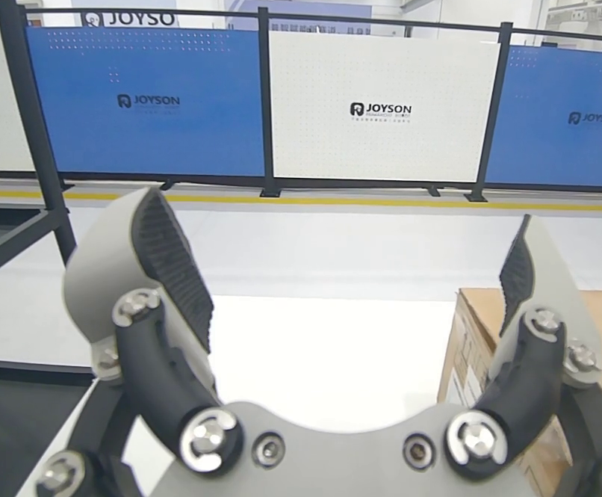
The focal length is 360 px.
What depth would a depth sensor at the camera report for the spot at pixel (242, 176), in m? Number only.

2.47

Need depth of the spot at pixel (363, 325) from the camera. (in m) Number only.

0.50

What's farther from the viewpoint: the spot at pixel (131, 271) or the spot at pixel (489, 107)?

spot at pixel (489, 107)

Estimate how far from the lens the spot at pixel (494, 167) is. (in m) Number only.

2.30

